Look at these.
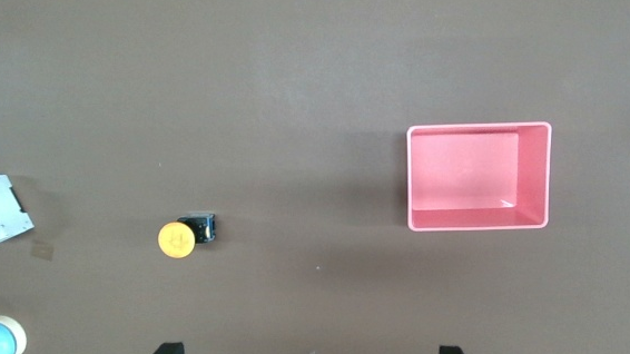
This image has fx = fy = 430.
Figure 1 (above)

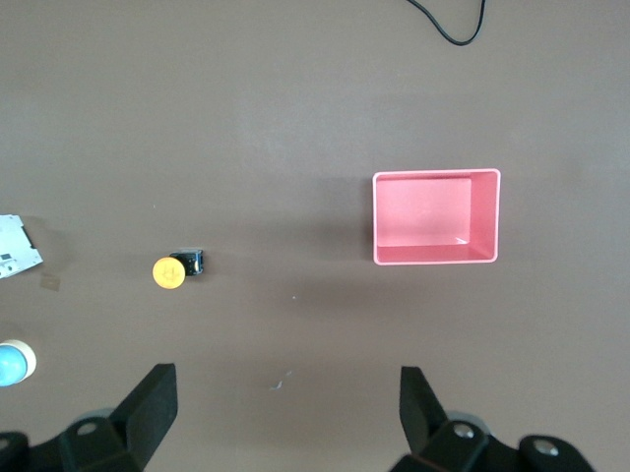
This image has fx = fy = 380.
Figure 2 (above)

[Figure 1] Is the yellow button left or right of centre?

left

